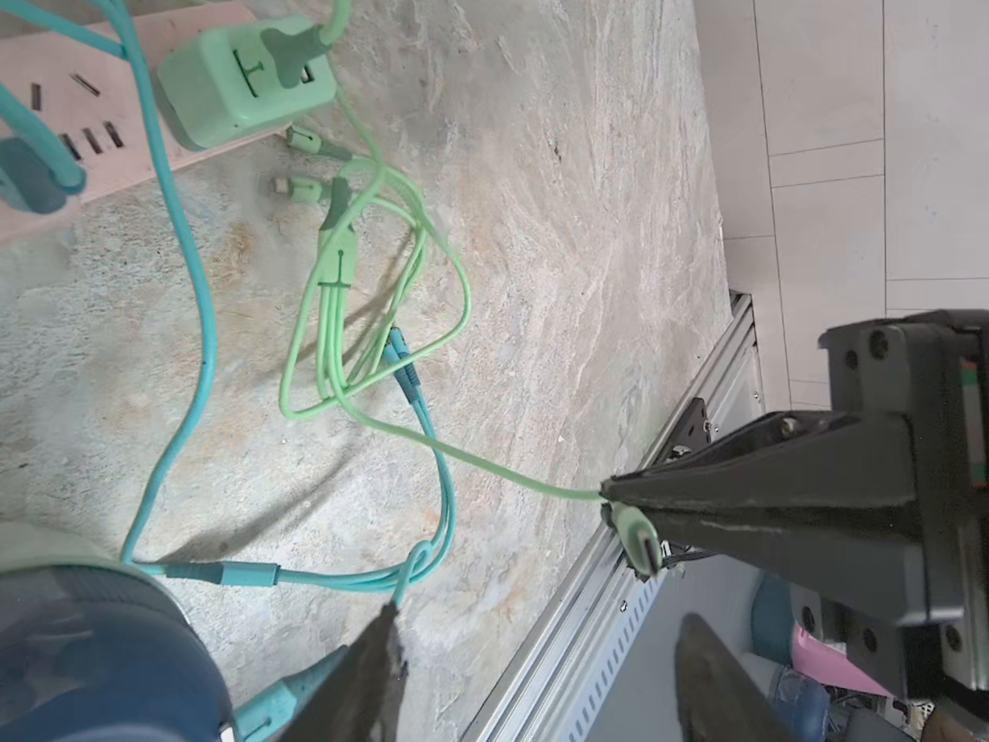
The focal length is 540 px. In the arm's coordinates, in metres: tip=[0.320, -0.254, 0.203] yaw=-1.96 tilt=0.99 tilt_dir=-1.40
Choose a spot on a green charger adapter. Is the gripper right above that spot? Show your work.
Green charger adapter: at (244, 77)
Where the gripper would land: (169, 468)
Offset right in the image: about -0.002 m
Offset up in the image: about 0.119 m
Image right, in the arm's axes = (cos(yaw), sin(yaw)) = (cos(-1.96), sin(-1.96)) = (-0.379, -0.925)
Image up, in the arm's axes = (-sin(yaw), cos(yaw)) = (0.925, -0.379)
Move = offset right * image right + offset up * image up = -0.002 * (-0.379, -0.925) + 0.119 * (0.925, -0.379) = (0.111, -0.043) m
New position = tip + move = (0.320, -0.254) + (0.111, -0.043) = (0.431, -0.297) m
Length of the move = sqrt(0.111^2 + (-0.043)^2) = 0.119 m
Lined up (within 0.02 m)? 0.119 >= 0.02, so no
